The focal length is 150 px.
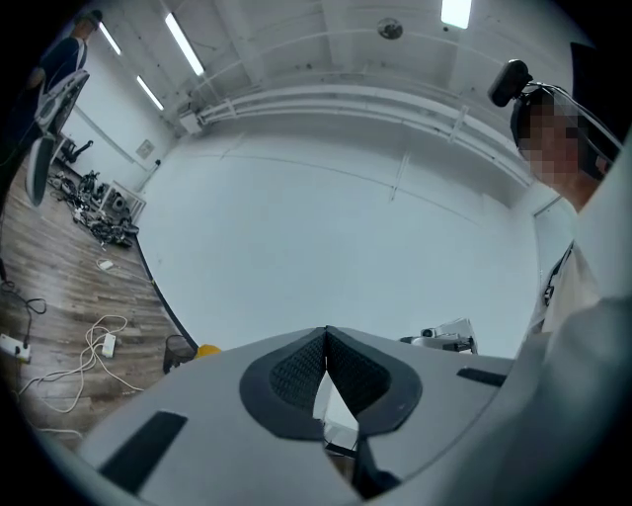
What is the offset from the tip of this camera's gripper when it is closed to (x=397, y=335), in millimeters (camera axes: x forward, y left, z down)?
(745, -488, 501)

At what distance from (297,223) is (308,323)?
0.793m

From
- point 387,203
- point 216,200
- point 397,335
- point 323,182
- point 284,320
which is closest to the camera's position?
point 397,335

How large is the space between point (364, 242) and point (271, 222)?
2.722ft

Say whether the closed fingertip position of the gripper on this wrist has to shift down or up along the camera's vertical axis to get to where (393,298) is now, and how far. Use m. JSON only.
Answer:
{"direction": "down", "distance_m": 0.267}

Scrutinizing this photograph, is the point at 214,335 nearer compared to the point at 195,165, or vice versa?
the point at 214,335

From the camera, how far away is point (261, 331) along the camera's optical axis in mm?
1002

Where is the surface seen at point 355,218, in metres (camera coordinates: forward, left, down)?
(1.175, -0.271, -0.266)

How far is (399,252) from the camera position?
40.59 inches

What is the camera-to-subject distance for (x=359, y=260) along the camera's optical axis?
106.3 cm

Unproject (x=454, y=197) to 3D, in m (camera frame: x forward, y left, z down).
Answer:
(1.094, -1.250, -0.518)

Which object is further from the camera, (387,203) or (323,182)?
(323,182)

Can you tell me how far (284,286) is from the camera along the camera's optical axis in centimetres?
108.9

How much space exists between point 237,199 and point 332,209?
1.080m

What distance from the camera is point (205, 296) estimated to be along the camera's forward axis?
1.168 m

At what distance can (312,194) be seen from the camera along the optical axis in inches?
52.23

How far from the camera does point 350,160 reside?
1.399 meters

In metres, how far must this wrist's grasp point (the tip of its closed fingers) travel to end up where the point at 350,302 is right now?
0.935

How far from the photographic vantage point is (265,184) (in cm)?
148.2

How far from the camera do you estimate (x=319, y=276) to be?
3.522ft

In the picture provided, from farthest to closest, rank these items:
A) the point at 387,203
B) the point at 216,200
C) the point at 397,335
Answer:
the point at 216,200
the point at 387,203
the point at 397,335

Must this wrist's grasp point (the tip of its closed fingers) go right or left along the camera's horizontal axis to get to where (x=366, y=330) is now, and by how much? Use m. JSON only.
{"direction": "right", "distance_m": 0.286}

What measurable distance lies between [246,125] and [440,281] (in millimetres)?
3727

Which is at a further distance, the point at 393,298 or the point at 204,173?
the point at 204,173

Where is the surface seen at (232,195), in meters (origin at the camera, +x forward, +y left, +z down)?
(1.524, 1.042, -0.659)

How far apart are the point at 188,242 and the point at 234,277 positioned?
3.054 ft

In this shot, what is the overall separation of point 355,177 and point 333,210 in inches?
16.95
